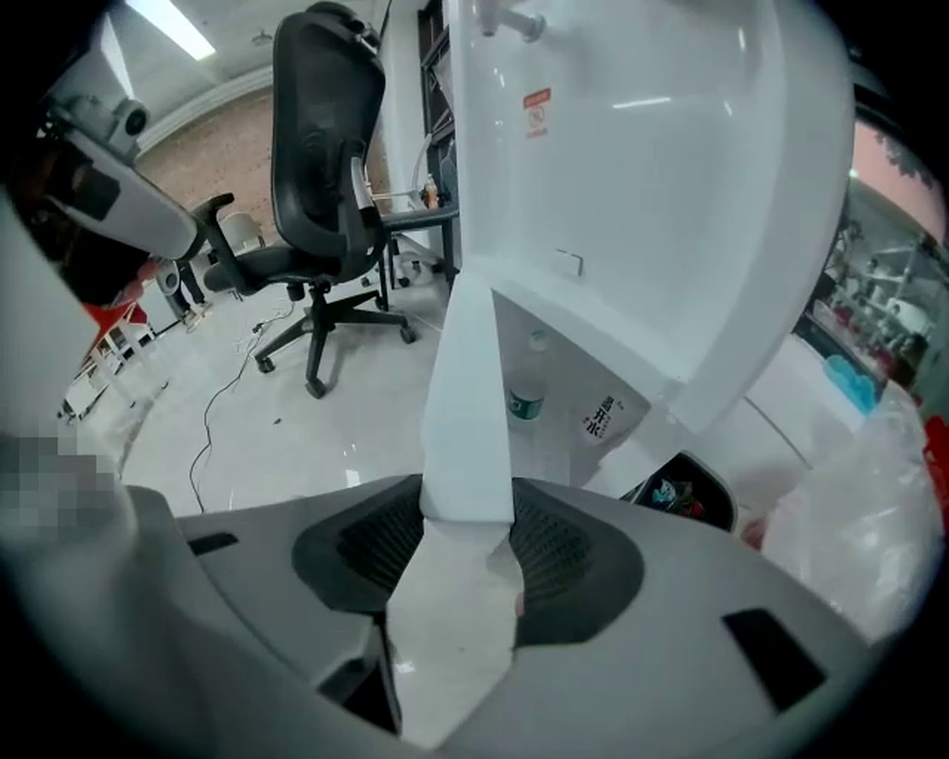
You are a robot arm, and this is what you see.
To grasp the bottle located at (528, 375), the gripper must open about 6 centimeters.
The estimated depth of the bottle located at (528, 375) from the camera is 37 centimeters.
